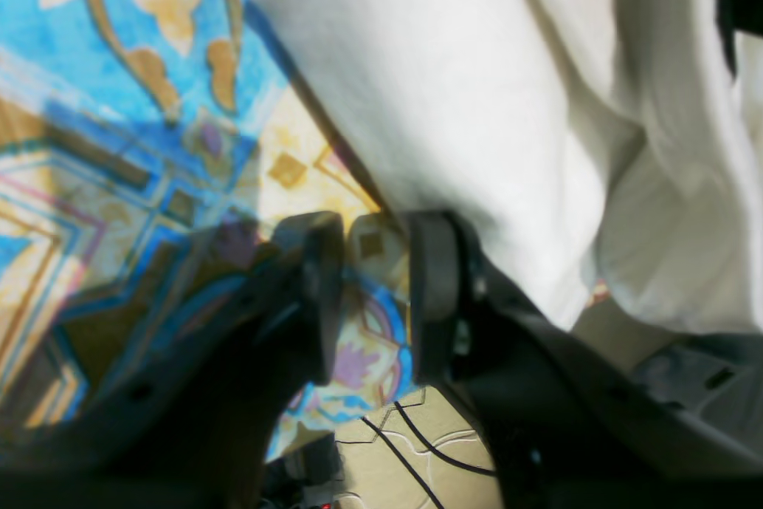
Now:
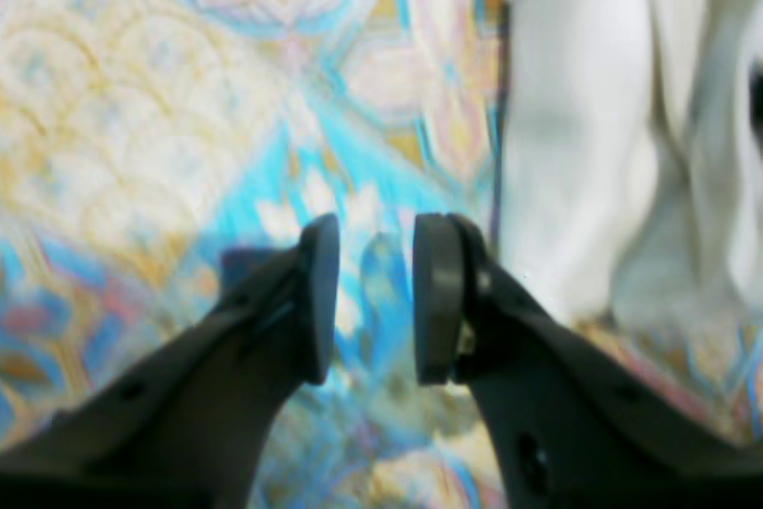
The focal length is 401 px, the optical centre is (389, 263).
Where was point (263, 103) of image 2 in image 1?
out of view
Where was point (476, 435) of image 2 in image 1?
hidden
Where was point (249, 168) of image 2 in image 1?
out of view
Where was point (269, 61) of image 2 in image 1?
out of view
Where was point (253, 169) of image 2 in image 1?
out of view
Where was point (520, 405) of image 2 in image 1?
on the gripper
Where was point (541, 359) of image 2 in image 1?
on the gripper
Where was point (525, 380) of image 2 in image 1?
on the gripper
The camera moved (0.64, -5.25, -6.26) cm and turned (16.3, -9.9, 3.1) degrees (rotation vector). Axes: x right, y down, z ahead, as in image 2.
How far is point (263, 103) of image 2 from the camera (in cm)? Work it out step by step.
In image 1: out of view, so can't triangulate
Depth ≈ 14.8 cm
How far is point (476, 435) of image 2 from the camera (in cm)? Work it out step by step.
In image 1: hidden, so can't triangulate
Depth ≈ 18.5 cm
